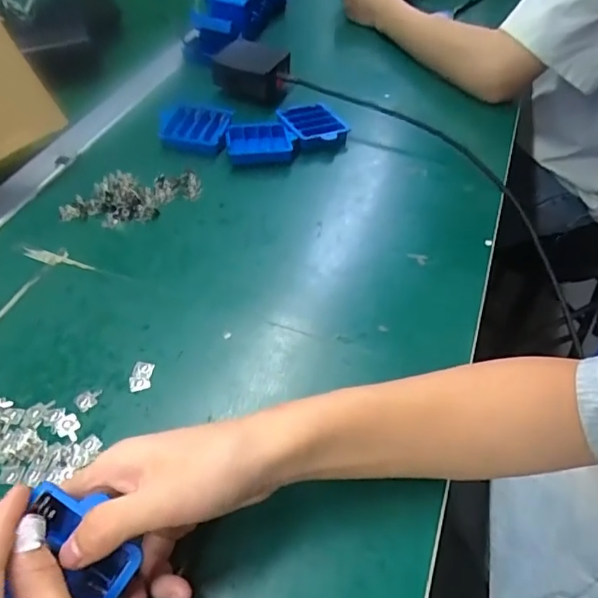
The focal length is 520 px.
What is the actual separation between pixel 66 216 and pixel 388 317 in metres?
0.33

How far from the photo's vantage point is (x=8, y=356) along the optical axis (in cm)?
41.4

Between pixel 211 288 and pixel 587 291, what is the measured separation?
1.00 metres

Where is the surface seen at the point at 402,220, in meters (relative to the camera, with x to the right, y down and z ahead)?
(0.107, -0.081, 0.539)

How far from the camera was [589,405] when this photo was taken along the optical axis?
322 mm

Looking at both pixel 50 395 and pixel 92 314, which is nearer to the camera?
pixel 50 395

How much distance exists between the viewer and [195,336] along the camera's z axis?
429 mm

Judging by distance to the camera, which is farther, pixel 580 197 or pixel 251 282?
pixel 580 197

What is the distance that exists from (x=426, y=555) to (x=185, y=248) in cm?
32.9

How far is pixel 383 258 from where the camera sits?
1.626 feet

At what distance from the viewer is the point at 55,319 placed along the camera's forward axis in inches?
17.48

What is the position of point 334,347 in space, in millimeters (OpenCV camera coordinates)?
(28, 39, 423)

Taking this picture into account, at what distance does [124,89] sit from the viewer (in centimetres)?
70.6

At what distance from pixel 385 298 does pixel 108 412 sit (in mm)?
242

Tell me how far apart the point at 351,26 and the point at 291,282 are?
0.60 m

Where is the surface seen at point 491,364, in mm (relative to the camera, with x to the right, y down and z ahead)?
(128, 43, 348)

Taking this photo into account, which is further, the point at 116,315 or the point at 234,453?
the point at 116,315

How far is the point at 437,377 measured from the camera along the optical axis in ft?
1.10

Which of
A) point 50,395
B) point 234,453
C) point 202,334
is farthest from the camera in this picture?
point 202,334

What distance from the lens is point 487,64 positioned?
0.68 meters

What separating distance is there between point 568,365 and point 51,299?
0.41 m

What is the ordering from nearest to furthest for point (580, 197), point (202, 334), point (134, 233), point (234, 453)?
point (234, 453)
point (202, 334)
point (134, 233)
point (580, 197)

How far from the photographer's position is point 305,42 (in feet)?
2.92
